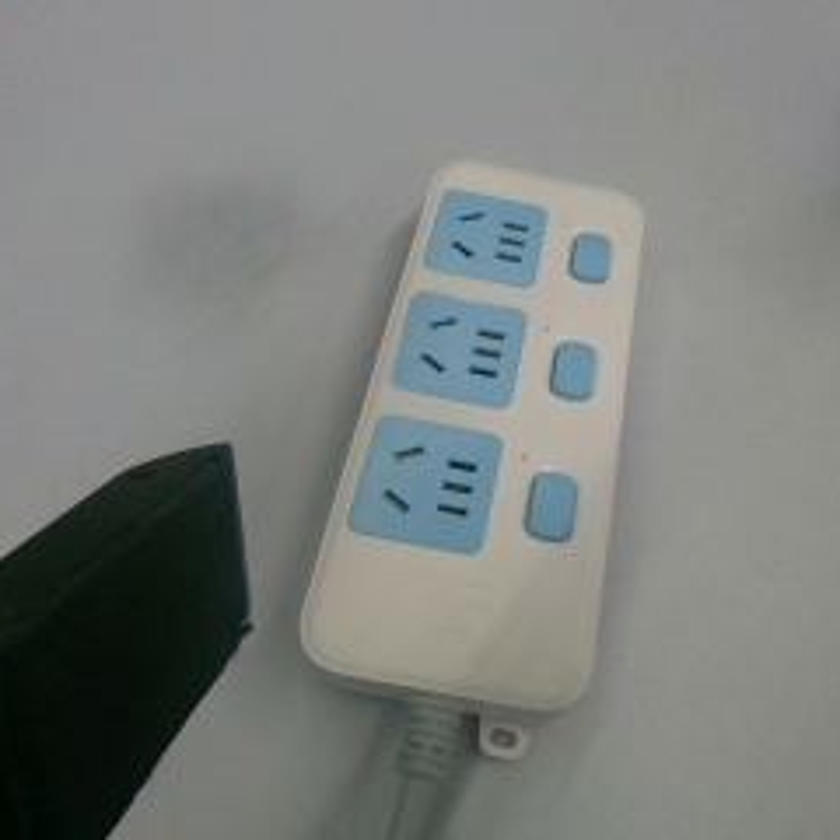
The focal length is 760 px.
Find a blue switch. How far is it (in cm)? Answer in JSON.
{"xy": [554, 488], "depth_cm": 20.1}
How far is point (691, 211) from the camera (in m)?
0.29
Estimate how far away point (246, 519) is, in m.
0.22
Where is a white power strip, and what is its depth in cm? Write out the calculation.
Pixel: (456, 589)
Endpoints: (362, 422), (609, 489)
Size in the image = √((609 − 362)² + (489 − 422)²) = 256 px
Real size ≈ 6.9 cm
Distance from the camera = focal length × real size ÷ size in the image = 760 × 6.9 ÷ 256 = 20.5 cm
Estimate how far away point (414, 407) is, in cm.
20.9
